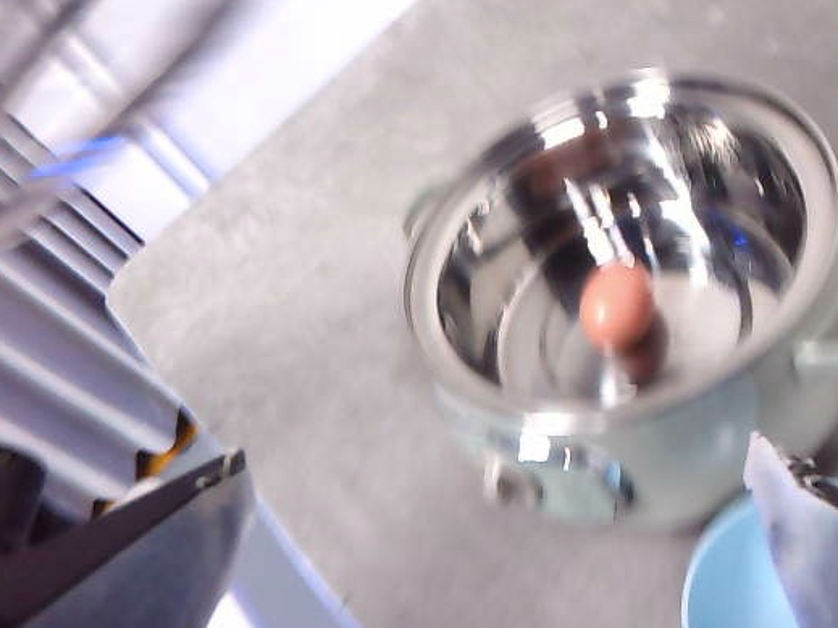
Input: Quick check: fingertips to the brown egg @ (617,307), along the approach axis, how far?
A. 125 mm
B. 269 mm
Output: B
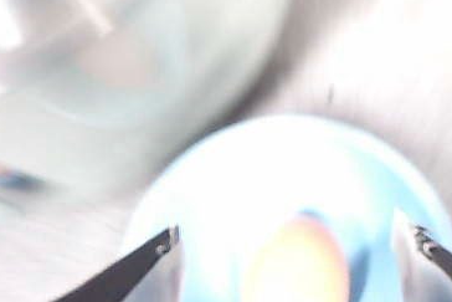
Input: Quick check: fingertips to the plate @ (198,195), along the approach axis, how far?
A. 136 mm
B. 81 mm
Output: B
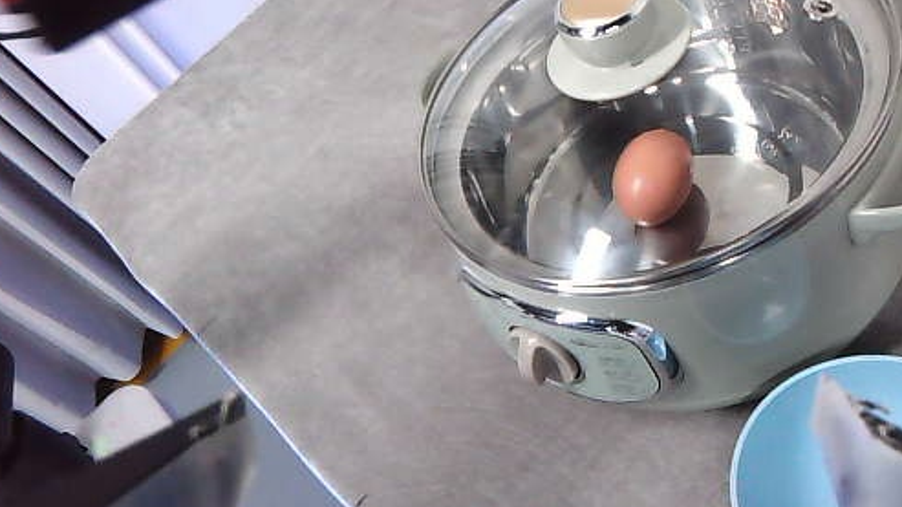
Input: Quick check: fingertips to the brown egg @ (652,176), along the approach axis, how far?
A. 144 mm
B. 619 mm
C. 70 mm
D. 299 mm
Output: D
